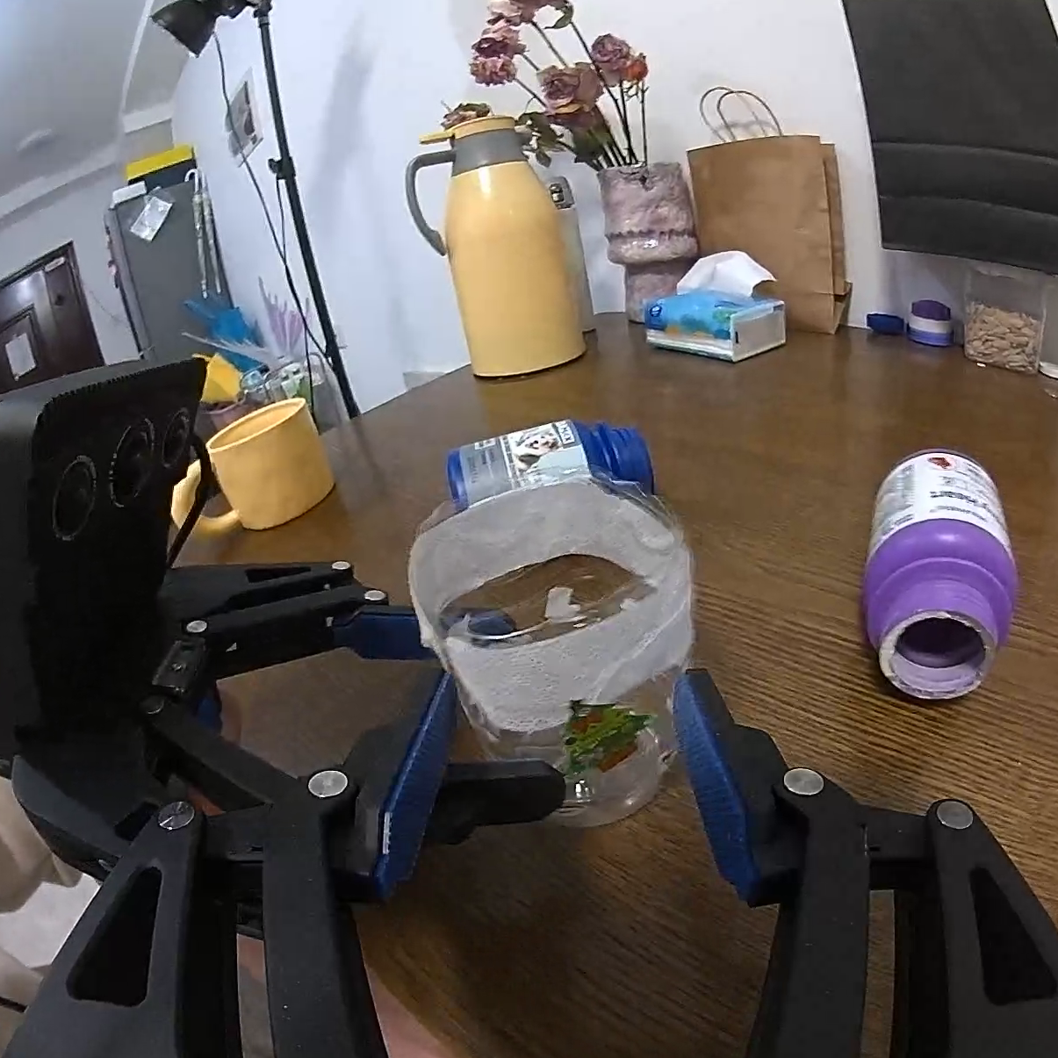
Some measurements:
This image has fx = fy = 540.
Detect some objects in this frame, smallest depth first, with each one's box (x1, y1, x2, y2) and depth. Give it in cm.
- purple bottle: [862, 450, 1018, 701]; 13.8 cm
- blue bottle: [447, 420, 655, 508]; 25.2 cm
- yellow mug: [171, 398, 335, 533]; 36.6 cm
- tissue box: [644, 291, 786, 362]; 50.8 cm
- yellow thermos jug: [406, 116, 585, 378]; 51.7 cm
- brown paper bag: [688, 135, 846, 334]; 55.6 cm
- flower vase: [599, 163, 698, 323]; 62.6 cm

